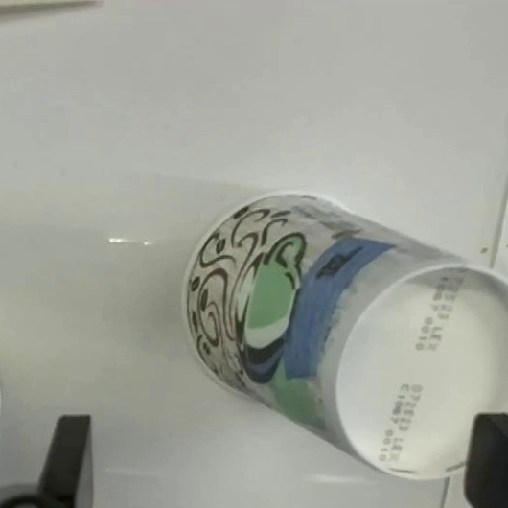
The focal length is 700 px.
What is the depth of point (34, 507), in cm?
11.5
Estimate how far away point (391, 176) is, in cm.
28.8
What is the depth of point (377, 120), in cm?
28.0
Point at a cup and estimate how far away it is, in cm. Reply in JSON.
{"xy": [371, 334], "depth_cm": 18.0}
